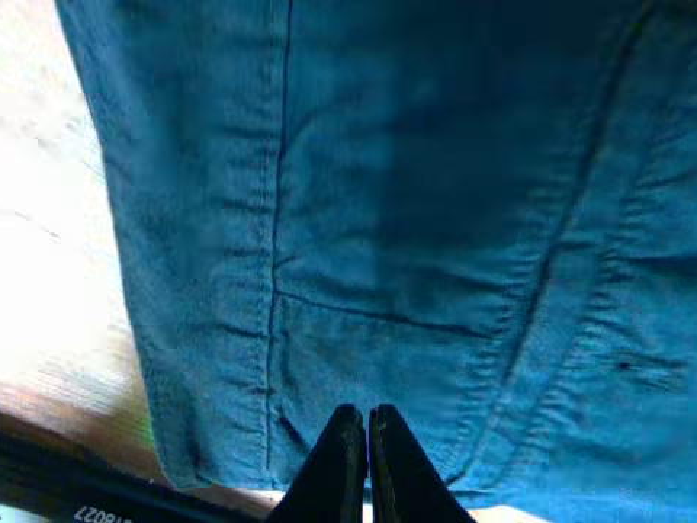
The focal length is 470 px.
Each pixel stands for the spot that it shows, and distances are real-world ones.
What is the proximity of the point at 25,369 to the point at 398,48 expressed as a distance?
0.620ft

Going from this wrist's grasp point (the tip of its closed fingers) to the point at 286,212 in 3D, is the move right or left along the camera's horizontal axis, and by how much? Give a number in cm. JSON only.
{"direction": "left", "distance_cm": 2.1}

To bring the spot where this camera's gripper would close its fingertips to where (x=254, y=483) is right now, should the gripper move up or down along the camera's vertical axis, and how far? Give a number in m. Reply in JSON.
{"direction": "down", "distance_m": 0.065}

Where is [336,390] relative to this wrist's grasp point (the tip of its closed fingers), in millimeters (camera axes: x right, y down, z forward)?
(-7, 14, 81)

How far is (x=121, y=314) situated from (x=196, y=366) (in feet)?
0.11

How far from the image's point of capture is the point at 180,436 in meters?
0.20

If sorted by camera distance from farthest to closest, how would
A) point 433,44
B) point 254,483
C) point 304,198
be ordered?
point 254,483
point 304,198
point 433,44

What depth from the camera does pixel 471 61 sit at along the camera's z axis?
0.365 ft

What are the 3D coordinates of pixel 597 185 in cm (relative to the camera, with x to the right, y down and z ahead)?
(6.9, -2.1, 12.8)

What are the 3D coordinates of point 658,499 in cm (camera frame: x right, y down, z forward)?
(13.3, 10.2, 19.5)

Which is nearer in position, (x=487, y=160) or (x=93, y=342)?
(x=487, y=160)

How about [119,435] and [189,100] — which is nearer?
[189,100]

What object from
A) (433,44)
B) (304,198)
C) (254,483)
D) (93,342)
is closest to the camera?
(433,44)

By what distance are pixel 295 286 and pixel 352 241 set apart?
25mm

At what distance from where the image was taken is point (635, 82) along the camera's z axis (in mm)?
112

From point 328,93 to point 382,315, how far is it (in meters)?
0.07

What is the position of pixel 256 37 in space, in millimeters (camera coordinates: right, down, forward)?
(-22, -53, 112)

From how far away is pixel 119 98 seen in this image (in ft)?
0.40

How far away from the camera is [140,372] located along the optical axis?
18.7cm

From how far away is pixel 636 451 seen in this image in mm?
181

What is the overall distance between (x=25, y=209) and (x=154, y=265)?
0.04 metres

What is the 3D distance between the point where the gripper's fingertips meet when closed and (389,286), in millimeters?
63

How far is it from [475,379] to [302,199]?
90 millimetres

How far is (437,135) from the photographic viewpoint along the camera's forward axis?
4.86 inches

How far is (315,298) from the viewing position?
0.16m

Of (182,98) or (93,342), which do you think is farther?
(93,342)

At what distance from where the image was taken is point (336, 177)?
133 millimetres
